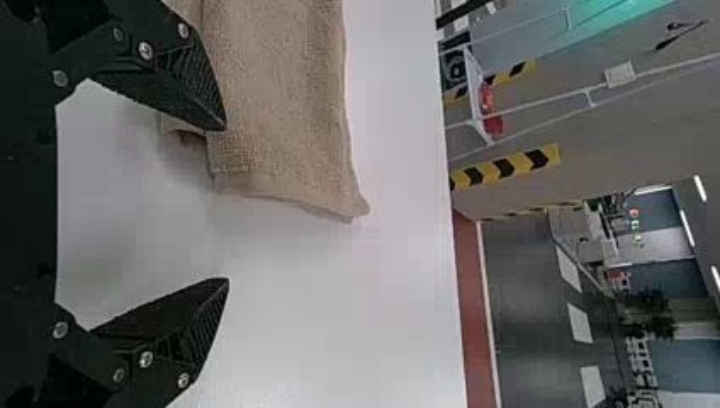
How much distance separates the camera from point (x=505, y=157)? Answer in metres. About 2.19 m from the camera.
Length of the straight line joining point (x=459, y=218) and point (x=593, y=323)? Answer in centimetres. I get 652 cm.
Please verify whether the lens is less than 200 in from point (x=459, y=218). Yes
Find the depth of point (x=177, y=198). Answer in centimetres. I'd estimate 22 cm.
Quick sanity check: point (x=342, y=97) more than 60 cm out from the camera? No
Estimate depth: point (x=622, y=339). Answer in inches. 415 in.
